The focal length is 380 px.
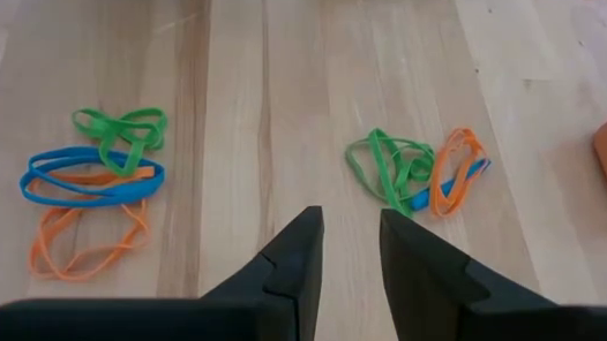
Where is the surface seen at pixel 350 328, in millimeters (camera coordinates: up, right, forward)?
(-98, 29, 233)

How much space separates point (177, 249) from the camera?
0.236 meters

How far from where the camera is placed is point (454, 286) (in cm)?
6.3

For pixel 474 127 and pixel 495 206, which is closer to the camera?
pixel 495 206

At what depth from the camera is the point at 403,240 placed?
3.28 inches

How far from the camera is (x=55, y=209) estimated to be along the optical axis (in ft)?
0.757

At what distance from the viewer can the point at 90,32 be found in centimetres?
28.4

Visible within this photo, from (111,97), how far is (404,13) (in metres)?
0.261

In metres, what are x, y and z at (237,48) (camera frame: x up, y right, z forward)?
(0.098, -0.053, 0.298)

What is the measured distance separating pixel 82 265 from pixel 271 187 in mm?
121

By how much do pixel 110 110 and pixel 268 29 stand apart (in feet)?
0.453

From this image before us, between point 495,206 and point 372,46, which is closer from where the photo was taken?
point 495,206

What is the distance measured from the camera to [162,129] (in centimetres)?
26.2

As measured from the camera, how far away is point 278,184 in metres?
0.261

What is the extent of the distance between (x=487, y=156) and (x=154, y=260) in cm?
25.7

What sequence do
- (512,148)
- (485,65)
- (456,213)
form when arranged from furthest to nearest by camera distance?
(485,65)
(512,148)
(456,213)

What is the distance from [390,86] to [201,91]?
152mm

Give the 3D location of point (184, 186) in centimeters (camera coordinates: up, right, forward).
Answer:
(-1.0, -7.9, 25.1)

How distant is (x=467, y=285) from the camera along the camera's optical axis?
0.063 meters

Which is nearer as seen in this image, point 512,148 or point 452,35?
point 512,148

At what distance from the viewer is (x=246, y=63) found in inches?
11.57

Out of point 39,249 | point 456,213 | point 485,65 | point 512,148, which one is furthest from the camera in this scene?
point 485,65

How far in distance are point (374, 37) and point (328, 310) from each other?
0.229 meters
